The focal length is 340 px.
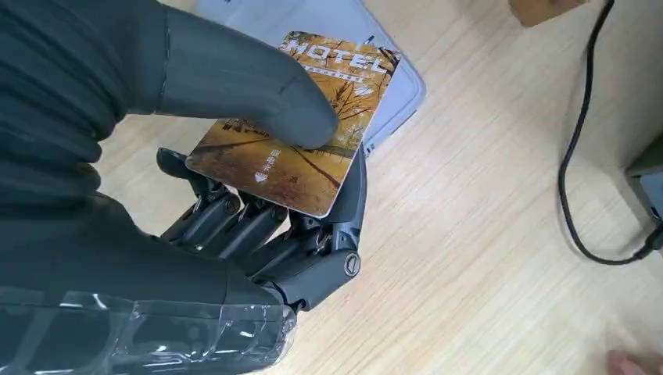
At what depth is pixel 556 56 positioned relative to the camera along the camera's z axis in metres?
0.256

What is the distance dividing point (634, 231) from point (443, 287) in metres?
0.184

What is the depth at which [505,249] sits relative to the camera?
0.882 ft

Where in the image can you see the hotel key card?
[301, 173]

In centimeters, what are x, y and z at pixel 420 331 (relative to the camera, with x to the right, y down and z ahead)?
(6.9, 11.1, 26.2)

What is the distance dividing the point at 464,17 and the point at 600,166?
0.551 ft

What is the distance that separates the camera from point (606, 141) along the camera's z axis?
0.274 m

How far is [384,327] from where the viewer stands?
255mm

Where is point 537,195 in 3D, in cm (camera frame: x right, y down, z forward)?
(16.4, 0.5, 26.8)

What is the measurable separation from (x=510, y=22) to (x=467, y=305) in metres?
0.217

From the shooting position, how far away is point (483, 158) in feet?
0.834

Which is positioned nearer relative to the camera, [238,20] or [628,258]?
[238,20]

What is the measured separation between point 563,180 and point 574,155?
23 mm

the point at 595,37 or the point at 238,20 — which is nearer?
the point at 238,20

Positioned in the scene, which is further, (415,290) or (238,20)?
(415,290)

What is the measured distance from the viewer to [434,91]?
9.45 inches

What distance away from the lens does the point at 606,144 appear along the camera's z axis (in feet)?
0.900

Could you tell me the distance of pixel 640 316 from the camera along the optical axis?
12.04 inches
